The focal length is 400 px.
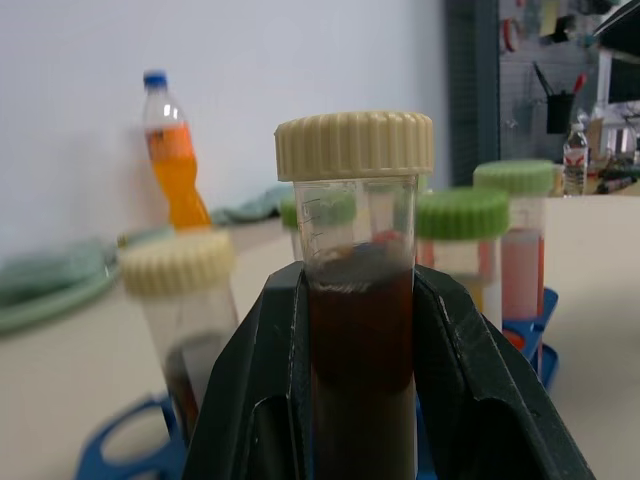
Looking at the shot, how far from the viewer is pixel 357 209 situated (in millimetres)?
77

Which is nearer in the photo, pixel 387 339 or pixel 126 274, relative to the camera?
pixel 387 339

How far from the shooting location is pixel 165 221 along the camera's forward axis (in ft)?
2.258

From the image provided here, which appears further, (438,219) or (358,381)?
(438,219)

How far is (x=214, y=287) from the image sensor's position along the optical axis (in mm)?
121

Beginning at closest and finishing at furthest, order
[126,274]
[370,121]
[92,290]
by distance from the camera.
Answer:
[370,121] → [126,274] → [92,290]

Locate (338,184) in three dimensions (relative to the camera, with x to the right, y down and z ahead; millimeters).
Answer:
(3, -11, 76)

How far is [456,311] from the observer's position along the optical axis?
7.2 cm

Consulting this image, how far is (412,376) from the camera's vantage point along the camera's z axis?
8.7cm

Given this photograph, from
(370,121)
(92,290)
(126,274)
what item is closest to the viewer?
(370,121)

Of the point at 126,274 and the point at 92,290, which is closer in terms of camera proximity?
the point at 126,274

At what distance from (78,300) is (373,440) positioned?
487 millimetres

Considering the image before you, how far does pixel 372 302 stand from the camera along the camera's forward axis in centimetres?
7.9

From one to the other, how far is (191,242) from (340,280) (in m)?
0.067

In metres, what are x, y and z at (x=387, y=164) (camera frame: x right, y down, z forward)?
(0.012, -0.014, 0.074)

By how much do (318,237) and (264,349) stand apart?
0.026 m

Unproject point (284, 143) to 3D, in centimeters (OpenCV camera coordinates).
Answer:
(-0.7, -2.0, 8.0)

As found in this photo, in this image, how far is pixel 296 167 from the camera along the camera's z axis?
3.06 inches

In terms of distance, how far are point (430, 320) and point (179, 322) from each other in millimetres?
79

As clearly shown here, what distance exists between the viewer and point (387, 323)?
0.080m

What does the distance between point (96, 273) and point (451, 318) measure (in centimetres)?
50.8

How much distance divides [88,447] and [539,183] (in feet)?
0.706

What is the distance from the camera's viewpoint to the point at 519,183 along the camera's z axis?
17.4cm
